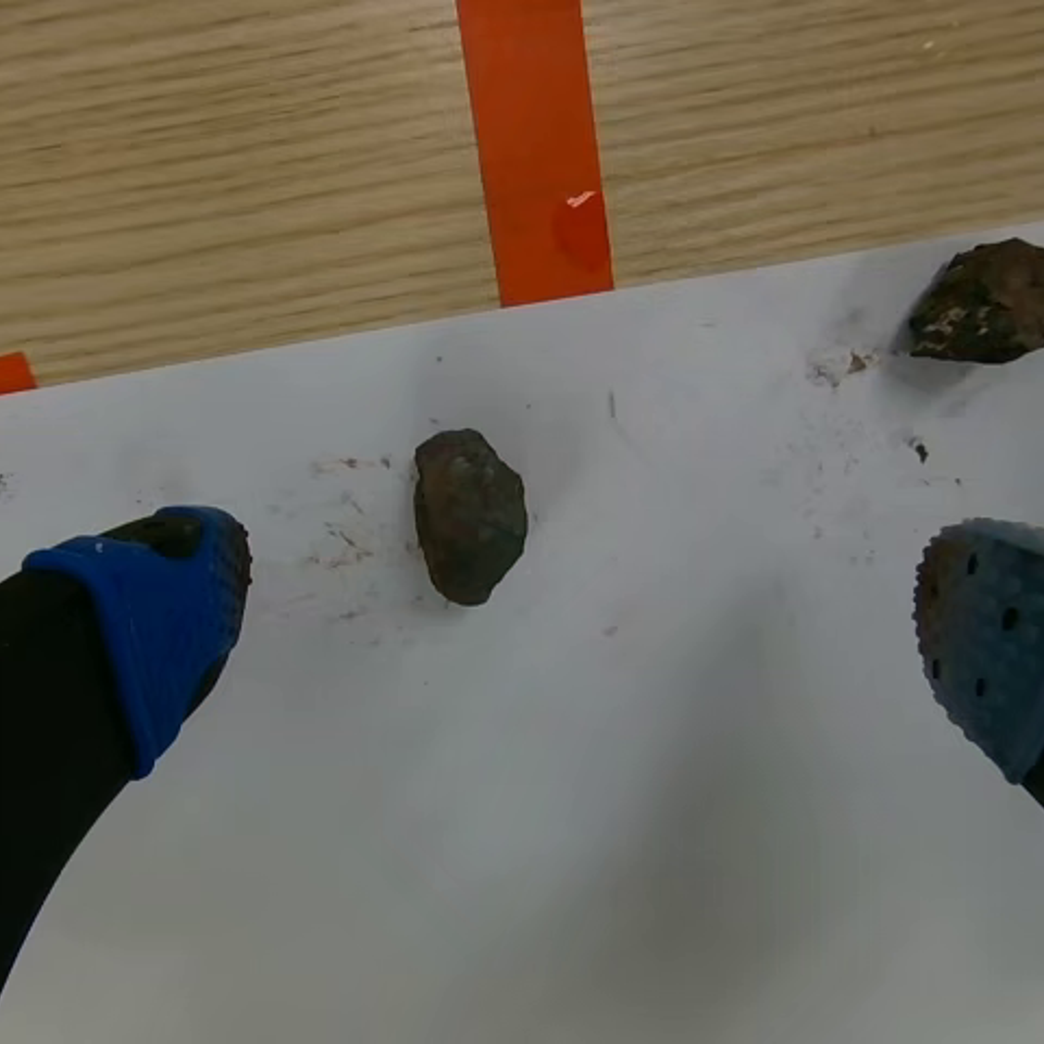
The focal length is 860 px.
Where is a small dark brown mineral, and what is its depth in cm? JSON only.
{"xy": [470, 501], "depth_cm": 14.7}
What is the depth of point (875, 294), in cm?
16.0
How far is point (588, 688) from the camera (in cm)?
17.5
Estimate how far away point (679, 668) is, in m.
0.175
